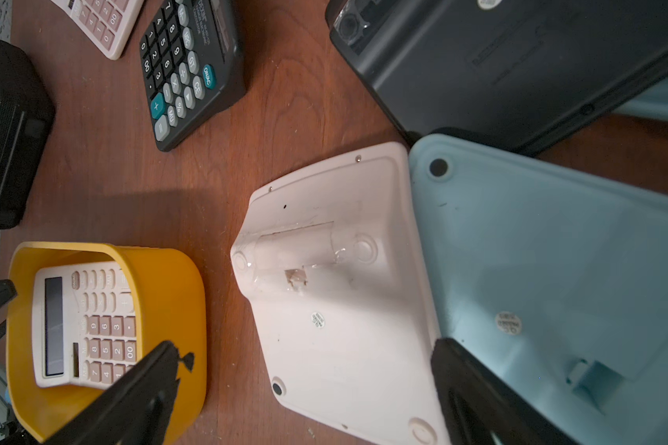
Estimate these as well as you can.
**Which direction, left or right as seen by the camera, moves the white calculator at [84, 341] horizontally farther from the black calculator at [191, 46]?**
left

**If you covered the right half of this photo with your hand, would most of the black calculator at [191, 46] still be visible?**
yes

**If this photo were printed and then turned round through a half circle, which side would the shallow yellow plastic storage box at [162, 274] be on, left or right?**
right

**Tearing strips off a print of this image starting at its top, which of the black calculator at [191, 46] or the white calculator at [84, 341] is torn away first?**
the black calculator

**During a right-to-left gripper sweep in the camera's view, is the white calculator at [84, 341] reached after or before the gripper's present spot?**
after

